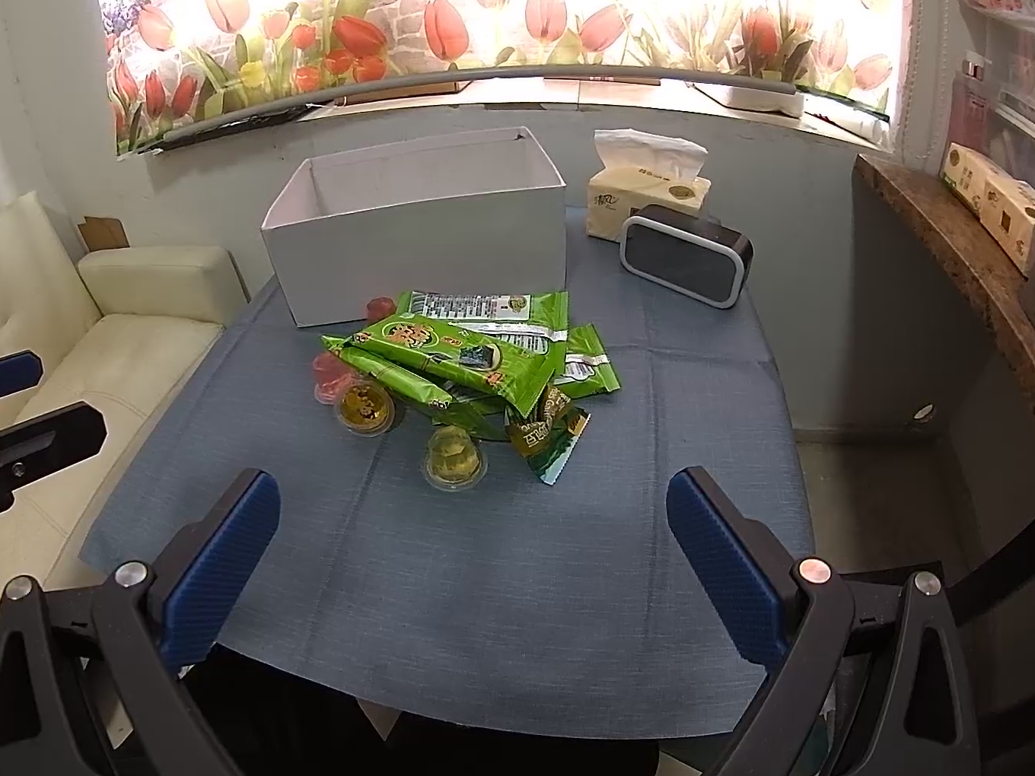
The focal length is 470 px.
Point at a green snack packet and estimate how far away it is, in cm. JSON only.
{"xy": [475, 359], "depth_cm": 33.0}
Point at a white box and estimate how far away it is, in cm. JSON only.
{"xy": [466, 211], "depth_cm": 40.7}
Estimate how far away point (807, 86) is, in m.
0.505
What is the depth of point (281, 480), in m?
0.333
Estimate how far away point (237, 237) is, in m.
0.921
